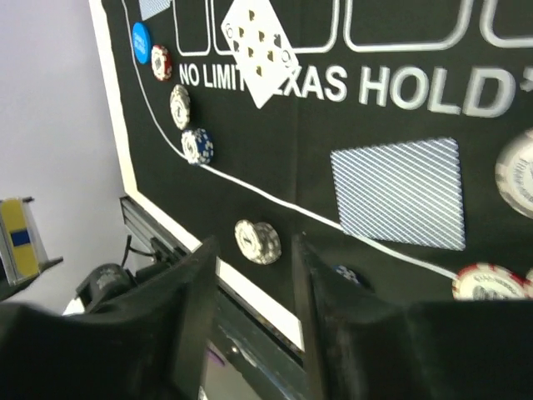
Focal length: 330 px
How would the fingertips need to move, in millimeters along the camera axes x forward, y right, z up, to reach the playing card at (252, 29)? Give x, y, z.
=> (119, -7, 162)
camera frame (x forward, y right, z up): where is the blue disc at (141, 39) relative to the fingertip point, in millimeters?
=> (279, -162, 234)
